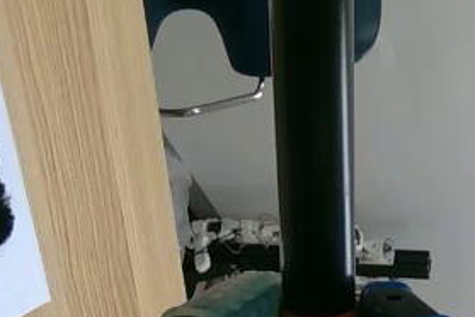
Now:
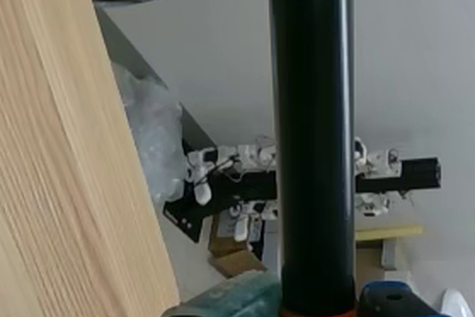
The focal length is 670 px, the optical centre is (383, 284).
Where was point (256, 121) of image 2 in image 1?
[260, 200]
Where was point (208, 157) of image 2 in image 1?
[211, 228]
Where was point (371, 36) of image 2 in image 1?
[379, 137]
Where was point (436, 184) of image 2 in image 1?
[426, 276]
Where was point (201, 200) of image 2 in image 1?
[200, 268]
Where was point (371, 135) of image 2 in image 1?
[369, 224]
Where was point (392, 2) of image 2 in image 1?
[401, 110]
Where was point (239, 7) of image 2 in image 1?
[258, 99]
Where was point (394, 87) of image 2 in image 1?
[394, 182]
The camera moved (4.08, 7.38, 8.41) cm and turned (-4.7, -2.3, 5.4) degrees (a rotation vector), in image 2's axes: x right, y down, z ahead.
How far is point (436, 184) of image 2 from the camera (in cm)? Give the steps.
Match in image 1: (426, 276)
Lens distortion: small
With the camera's turn undone = (426, 276) rotated by (4.7, 2.3, -5.4) degrees = (450, 215)
Parallax in y = 215 - 184 = 31 px
Pixels from centre = 215 - 284 = -69 px
Depth = (focal length · move down - pixels from centre · move ahead) / parallax = (670 · 7.38 - (-69) · 8.41) / 31 = (4944.6 - (-580.29)) / 31 = 5524.89 / 31 = 178.2 cm
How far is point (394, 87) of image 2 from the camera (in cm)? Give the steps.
Match in image 1: (394, 182)
Lens distortion: small
With the camera's turn undone = (394, 182) rotated by (4.7, 2.3, -5.4) degrees = (409, 123)
Parallax in y = 123 - 87 = 36 px
Pixels from centre = 123 - 284 = -161 px
Depth = (focal length · move down - pixels from centre · move ahead) / parallax = (670 · 7.38 - (-161) · 8.41) / 36 = (4944.6 - (-1354.01)) / 36 = 6298.61 / 36 = 175.0 cm
